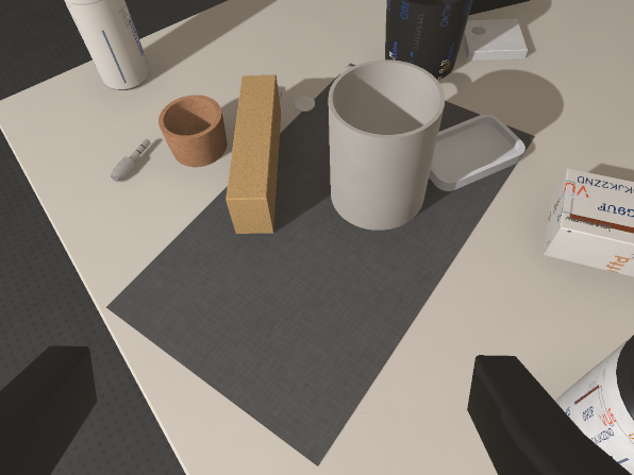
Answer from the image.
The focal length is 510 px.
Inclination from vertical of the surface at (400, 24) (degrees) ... 2
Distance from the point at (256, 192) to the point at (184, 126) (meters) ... 0.152
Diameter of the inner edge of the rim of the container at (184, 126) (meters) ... 0.050
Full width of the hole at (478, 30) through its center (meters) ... 0.015
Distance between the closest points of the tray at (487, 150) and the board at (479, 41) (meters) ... 0.096
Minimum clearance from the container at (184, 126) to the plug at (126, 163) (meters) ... 0.021
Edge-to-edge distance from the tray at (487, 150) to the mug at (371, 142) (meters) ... 0.009
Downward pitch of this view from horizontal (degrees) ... 56
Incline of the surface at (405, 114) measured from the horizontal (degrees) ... 90
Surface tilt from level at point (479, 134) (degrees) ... 0
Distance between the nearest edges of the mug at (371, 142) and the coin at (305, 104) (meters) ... 0.064
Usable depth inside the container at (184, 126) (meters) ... 0.033
